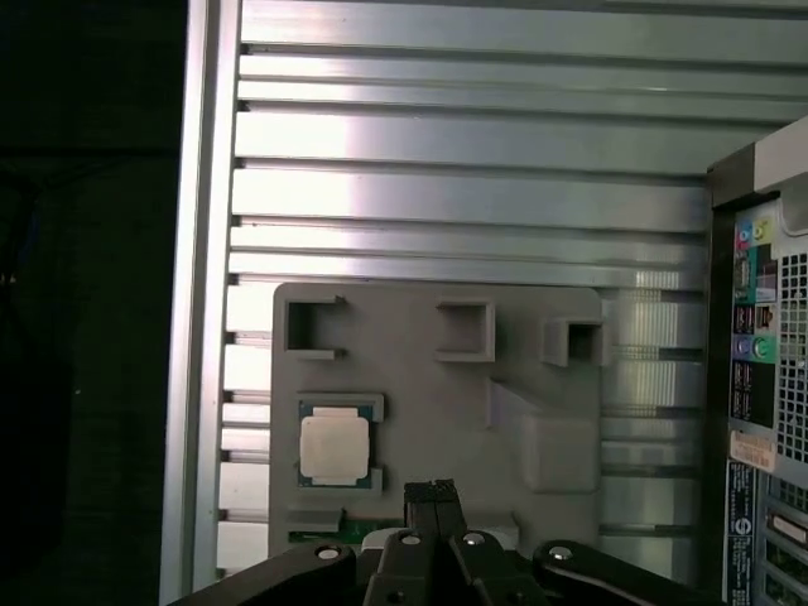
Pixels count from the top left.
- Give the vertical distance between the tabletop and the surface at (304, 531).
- Its height is 3.1 cm.
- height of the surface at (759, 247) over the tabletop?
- Its height is 4.1 cm.
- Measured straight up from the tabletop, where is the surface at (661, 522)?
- Its height is 0.0 cm.
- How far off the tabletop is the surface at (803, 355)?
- It's 7.5 cm up.
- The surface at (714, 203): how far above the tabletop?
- It's 1.9 cm up.
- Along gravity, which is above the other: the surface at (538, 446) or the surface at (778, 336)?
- It's the surface at (538, 446).
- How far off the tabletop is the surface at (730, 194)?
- It's 3.4 cm up.
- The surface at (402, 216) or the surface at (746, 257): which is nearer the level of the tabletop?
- It's the surface at (402, 216).
